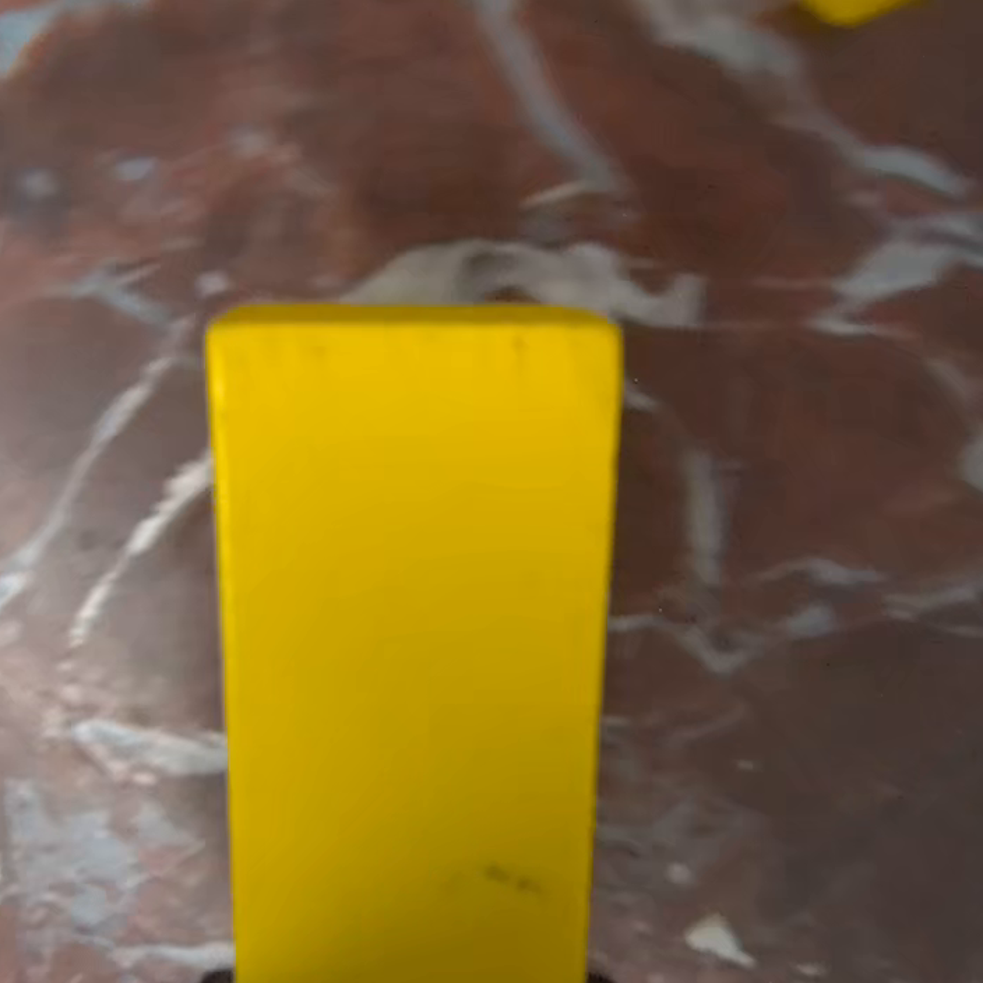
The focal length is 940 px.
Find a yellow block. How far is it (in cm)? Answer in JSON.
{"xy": [415, 437], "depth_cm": 6.7}
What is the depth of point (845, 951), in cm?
11.2
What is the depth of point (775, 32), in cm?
8.8
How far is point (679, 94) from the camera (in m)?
0.089
